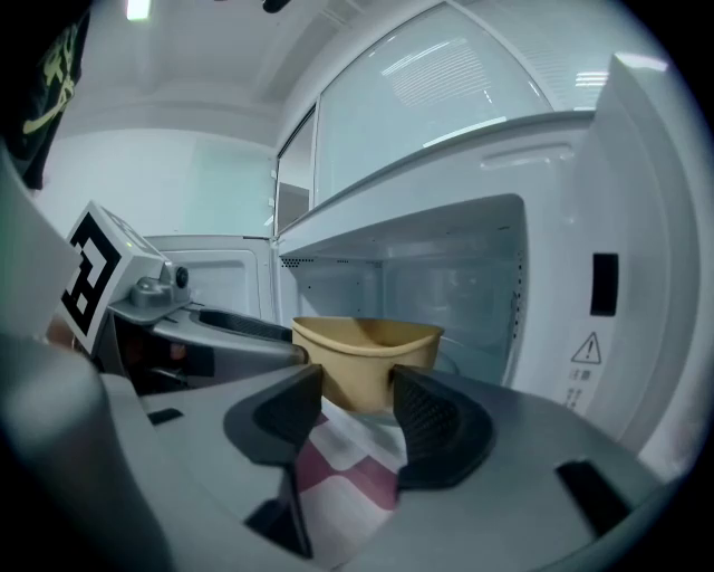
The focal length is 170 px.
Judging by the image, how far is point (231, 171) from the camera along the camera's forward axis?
128.2 cm

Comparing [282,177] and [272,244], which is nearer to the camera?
[272,244]

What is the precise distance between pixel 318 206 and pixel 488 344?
0.365m

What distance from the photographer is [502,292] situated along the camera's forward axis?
0.806ft

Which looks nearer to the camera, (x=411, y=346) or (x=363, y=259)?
(x=411, y=346)

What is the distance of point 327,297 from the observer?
0.346 metres

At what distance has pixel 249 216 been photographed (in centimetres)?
145.2

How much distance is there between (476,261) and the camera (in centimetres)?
27.9

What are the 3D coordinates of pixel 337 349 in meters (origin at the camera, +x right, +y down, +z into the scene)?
(-0.012, 0.039, 0.095)

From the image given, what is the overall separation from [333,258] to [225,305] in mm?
204

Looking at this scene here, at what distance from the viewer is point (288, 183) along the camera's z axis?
1588 millimetres

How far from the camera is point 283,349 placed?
0.314 feet

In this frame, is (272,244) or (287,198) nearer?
(272,244)

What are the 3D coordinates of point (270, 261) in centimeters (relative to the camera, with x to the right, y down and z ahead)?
(-13.9, -3.4, 25.2)

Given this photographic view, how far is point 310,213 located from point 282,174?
191.1 cm

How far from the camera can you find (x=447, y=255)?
31.5 centimetres

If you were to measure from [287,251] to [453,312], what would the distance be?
0.333 meters

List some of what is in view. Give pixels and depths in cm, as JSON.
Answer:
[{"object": "container", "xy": [363, 352], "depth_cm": 9.4}]
